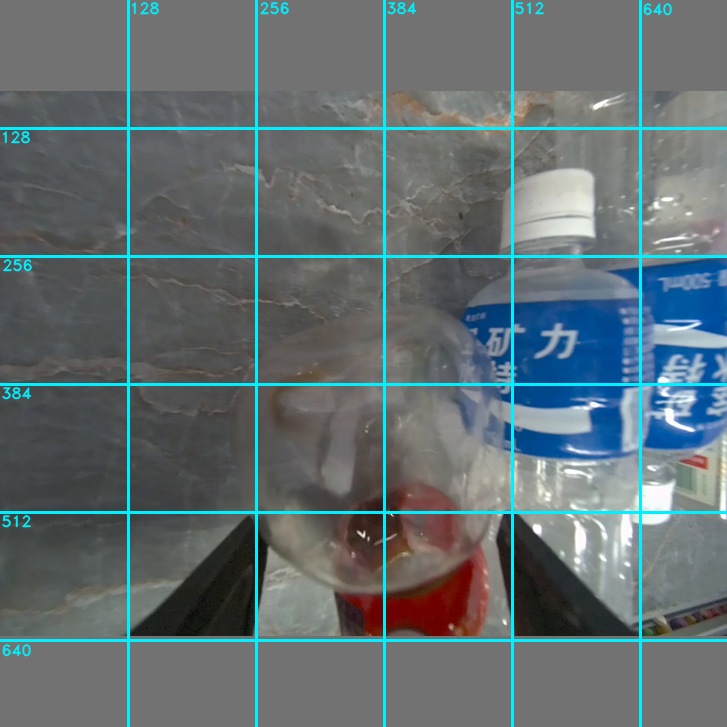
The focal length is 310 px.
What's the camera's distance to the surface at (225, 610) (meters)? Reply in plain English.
About 0.077m.
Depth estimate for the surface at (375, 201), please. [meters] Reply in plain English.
0.123m from the camera.
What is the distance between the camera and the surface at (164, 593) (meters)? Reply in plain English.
Its depth is about 0.114m.
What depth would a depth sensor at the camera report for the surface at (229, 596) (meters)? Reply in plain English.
The surface at (229, 596) sits about 0.078m away.
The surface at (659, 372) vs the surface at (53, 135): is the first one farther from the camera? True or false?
true
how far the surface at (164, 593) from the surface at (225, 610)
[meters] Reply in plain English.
Around 0.057m.
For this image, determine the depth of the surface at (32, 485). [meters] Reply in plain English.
About 0.098m.
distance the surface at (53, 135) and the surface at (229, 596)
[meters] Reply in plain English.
Best guess: 0.127m.
